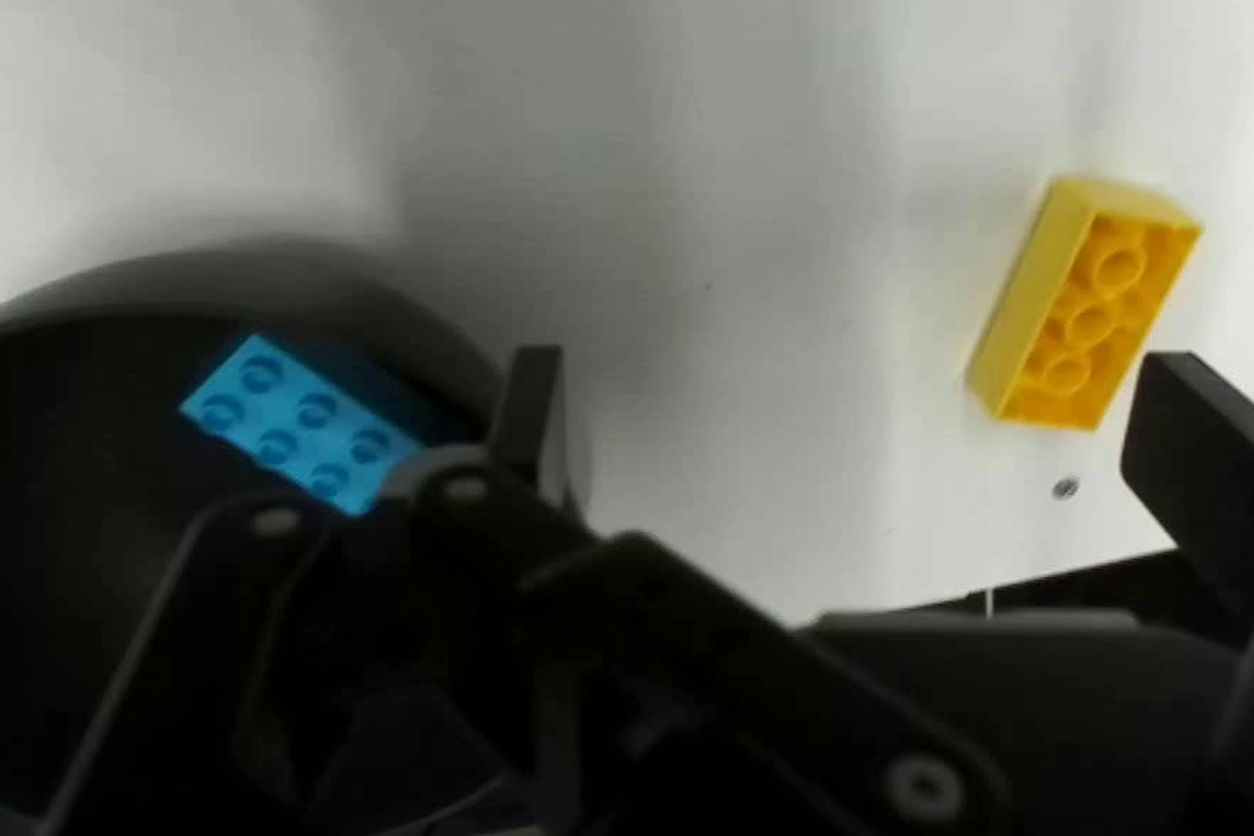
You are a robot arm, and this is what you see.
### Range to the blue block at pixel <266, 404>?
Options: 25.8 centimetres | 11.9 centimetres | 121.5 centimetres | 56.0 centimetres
25.8 centimetres

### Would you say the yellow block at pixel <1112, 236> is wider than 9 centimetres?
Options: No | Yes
No

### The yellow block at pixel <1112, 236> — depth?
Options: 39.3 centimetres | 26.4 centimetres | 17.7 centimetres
26.4 centimetres

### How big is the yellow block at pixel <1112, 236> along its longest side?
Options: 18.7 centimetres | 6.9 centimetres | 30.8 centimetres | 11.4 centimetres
6.9 centimetres

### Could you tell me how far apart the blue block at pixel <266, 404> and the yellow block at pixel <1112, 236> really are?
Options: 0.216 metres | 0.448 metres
0.216 metres

